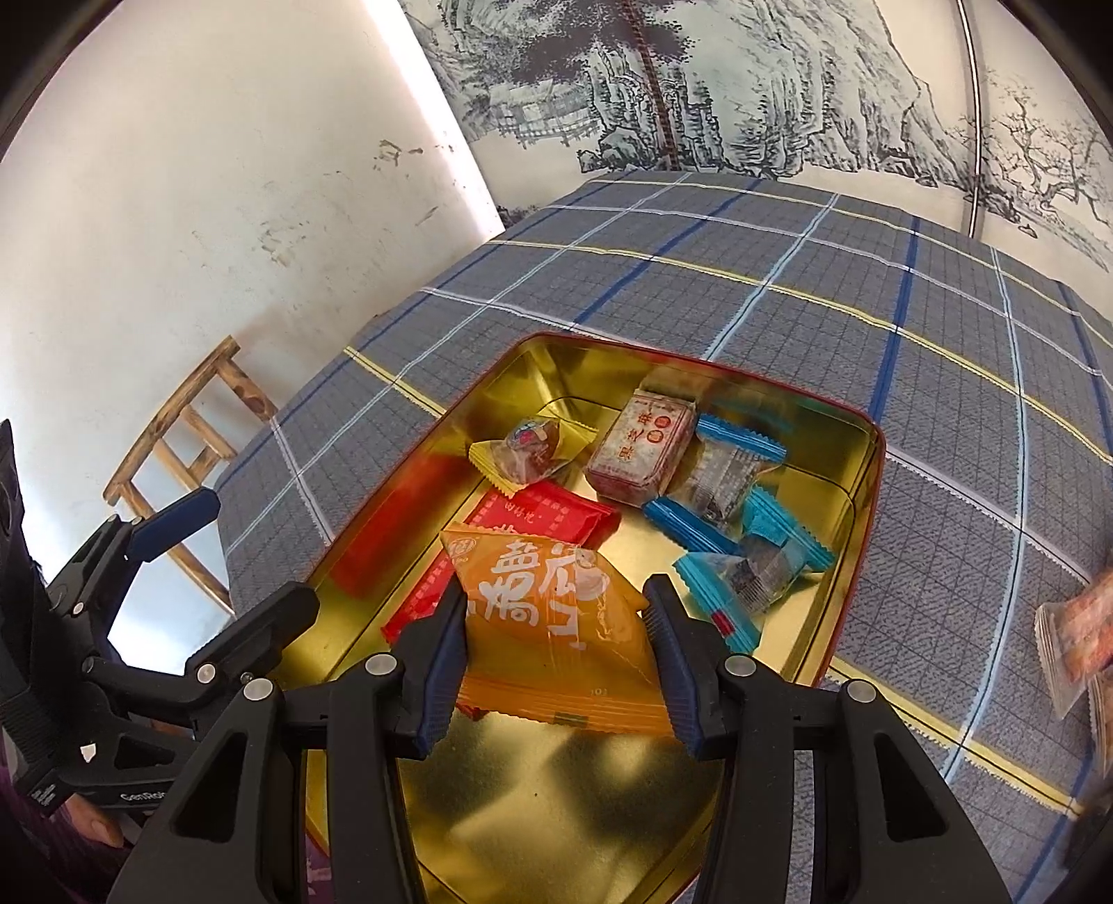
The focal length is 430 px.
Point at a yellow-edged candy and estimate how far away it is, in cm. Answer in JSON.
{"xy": [533, 449], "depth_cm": 19.5}
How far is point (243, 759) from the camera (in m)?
0.048
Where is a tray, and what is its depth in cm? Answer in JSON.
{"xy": [556, 800], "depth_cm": 12.6}
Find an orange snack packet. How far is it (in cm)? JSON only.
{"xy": [557, 619], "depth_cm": 9.5}
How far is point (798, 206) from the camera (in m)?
0.347
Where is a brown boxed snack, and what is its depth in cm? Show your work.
Pixel: (641, 446)
Opposite edges: (609, 430), (678, 464)
Span in the image = sqrt((678 - 609)^2 + (464 - 430)^2) = 77 px
Physical span: about 3.4 cm
Depth = focal length * physical span / span in the image = 430 * 3.4 / 77 = 19.0 cm
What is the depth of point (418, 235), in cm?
88.3
